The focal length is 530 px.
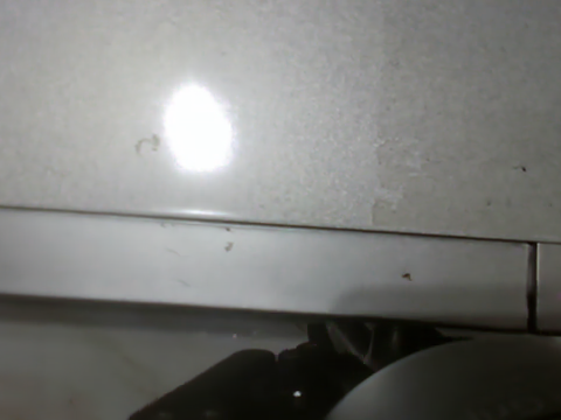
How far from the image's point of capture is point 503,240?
0.143m

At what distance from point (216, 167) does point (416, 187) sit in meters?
0.054

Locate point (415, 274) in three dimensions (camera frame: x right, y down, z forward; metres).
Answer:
(0.036, 0.017, 0.142)

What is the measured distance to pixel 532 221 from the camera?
143mm

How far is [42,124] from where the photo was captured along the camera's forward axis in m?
0.142

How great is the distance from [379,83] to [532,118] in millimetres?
42

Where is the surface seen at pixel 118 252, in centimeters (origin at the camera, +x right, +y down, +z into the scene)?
(-4.3, 1.1, 14.1)

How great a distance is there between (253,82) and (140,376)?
0.316 m

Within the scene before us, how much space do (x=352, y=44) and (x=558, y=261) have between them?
80 millimetres

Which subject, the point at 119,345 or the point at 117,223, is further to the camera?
the point at 119,345

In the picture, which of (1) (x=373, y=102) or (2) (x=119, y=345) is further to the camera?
(2) (x=119, y=345)

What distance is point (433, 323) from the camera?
14.2cm

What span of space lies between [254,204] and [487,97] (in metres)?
0.070

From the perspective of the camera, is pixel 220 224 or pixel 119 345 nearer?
pixel 220 224

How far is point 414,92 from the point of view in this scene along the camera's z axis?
0.472 ft

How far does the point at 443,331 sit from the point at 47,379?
34.8 centimetres

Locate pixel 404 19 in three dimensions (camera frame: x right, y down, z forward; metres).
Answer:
(0.034, -0.052, 0.145)

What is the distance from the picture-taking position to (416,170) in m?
0.143

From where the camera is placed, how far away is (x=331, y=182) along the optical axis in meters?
0.142

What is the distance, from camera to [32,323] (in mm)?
400

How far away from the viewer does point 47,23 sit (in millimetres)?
144
